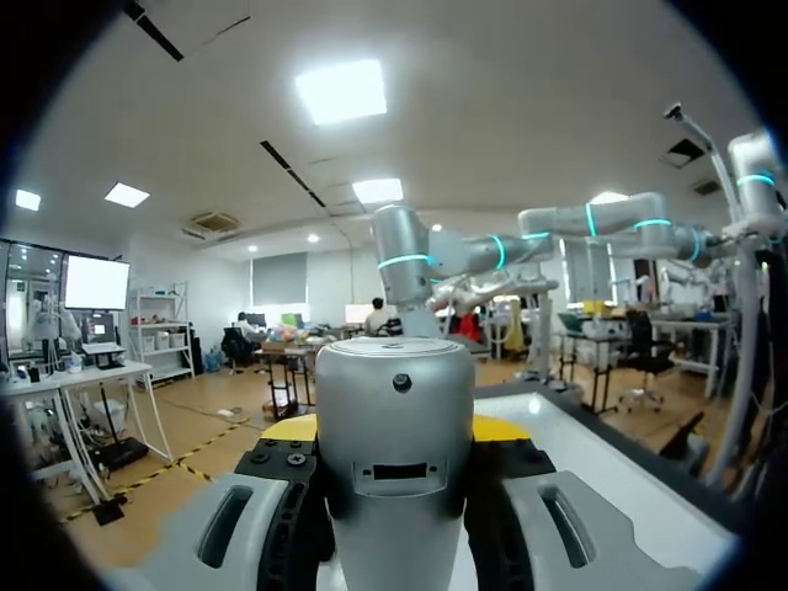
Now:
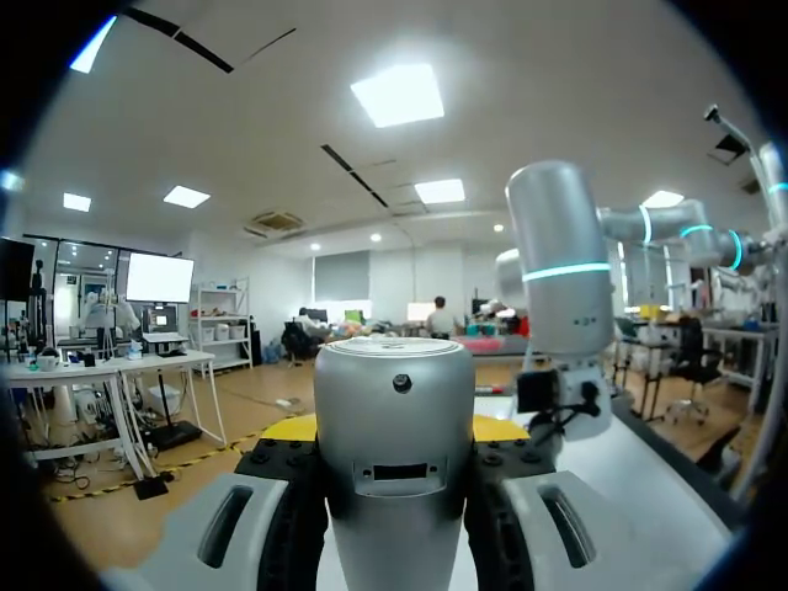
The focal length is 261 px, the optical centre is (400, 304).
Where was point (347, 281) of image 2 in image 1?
[285, 283]
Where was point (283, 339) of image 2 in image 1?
[223, 345]
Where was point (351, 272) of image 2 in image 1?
[288, 274]
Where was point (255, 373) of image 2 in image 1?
[197, 383]
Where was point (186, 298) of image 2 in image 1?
[124, 305]
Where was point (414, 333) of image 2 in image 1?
[353, 335]
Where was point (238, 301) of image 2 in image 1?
[177, 306]
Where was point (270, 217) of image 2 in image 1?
[208, 217]
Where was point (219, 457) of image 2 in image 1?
[168, 474]
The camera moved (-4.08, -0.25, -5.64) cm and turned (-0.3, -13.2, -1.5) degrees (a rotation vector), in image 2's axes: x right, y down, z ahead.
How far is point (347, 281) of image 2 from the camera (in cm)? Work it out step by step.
Same point in image 1: (285, 283)
Lens distortion: too large to triangulate
Depth by eye ≈ 558.4 cm
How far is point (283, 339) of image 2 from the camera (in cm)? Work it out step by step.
Same point in image 1: (223, 345)
Lens distortion: too large to triangulate
Depth by eye ≈ 493.4 cm
